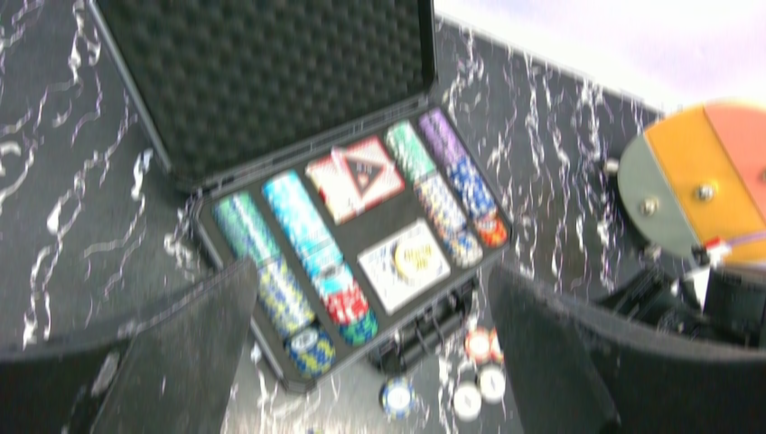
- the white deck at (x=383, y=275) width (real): 82 mm.
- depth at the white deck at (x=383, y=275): 404 mm.
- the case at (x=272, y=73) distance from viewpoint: 385 mm.
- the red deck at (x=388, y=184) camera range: 432 mm.
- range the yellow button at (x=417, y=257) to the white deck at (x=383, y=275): 39 mm.
